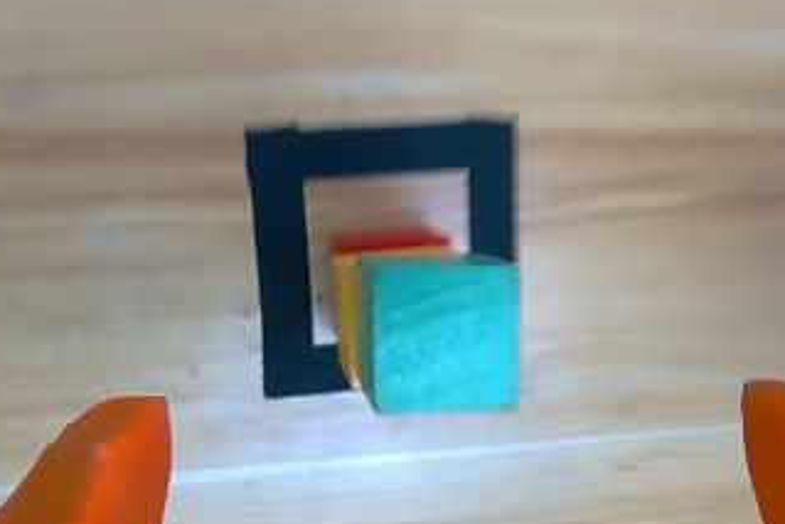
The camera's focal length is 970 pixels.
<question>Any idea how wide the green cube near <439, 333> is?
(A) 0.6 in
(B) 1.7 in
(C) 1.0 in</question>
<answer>(B)</answer>
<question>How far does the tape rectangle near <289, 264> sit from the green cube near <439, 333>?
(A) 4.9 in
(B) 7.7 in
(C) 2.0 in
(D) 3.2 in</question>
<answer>(A)</answer>
